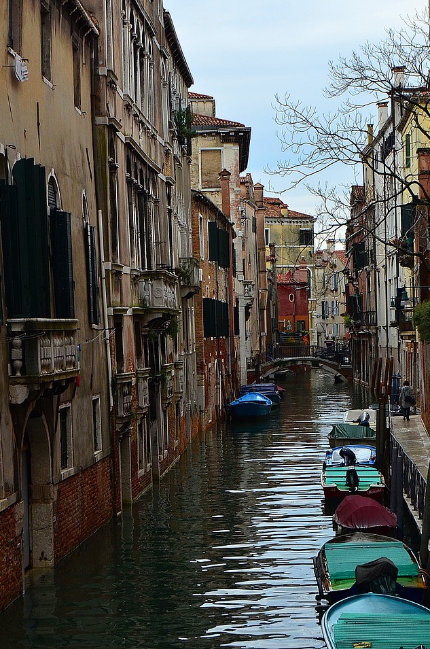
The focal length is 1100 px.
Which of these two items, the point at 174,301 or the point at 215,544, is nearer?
the point at 215,544

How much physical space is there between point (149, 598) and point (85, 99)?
8.85 meters

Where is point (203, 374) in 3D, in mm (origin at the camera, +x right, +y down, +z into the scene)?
(-395, 1697, 37630)

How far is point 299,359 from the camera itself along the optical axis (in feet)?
231

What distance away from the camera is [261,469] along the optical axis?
29719mm

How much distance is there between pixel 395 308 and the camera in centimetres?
4187

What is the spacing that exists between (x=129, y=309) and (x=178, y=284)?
689cm

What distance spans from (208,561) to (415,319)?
8924mm

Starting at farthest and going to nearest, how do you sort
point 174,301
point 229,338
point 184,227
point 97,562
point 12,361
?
point 229,338
point 184,227
point 174,301
point 97,562
point 12,361

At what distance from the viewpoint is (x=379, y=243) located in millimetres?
57137

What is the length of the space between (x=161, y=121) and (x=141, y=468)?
9.34 metres

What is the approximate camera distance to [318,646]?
1260cm

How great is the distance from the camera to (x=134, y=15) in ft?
79.0

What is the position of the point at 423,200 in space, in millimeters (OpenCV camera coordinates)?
(4844, -2872, 25502)

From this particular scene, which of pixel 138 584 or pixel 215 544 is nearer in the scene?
pixel 138 584

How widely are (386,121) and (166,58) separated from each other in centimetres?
1914

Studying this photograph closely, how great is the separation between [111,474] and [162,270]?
18.9 ft

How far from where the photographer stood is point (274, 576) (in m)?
16.5

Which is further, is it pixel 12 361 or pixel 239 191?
pixel 239 191

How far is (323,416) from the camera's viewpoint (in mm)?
46607

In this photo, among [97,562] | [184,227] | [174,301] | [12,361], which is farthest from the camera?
[184,227]

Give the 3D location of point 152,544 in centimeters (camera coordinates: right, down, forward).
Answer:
(-106, 375, 1873)

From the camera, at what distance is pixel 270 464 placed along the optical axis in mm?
30936
